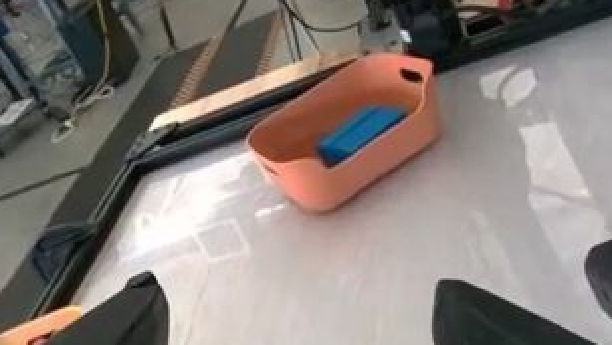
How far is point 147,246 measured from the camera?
2.027ft

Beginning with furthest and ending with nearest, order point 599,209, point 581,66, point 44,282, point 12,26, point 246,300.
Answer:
point 12,26 > point 44,282 > point 581,66 > point 246,300 > point 599,209

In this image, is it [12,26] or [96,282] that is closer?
[96,282]

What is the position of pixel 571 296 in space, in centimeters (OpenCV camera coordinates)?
(14.5, 6.8, 36.5)

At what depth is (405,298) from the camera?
41.7 centimetres

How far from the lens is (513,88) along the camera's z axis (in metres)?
0.57

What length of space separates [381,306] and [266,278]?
110 mm

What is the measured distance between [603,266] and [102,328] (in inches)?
7.63

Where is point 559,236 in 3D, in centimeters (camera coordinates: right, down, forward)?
(15.3, 4.0, 40.6)

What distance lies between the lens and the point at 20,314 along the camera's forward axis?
240.0cm

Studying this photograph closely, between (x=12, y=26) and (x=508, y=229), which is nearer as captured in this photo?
(x=508, y=229)

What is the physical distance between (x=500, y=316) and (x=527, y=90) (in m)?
0.50

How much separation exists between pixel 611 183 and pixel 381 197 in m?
0.16

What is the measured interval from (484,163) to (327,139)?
13.0 cm

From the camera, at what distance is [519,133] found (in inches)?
20.27

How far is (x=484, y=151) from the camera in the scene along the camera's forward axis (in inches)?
20.28

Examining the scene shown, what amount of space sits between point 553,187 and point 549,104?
109mm

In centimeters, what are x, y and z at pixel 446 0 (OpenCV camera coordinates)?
(13.2, -16.3, 63.4)

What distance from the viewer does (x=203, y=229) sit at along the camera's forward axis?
1.974 feet

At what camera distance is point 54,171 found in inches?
140.25

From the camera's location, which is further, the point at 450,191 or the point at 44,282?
the point at 44,282

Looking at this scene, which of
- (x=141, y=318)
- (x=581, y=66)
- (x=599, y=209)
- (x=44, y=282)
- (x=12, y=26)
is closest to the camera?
(x=141, y=318)

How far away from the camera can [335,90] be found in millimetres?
610
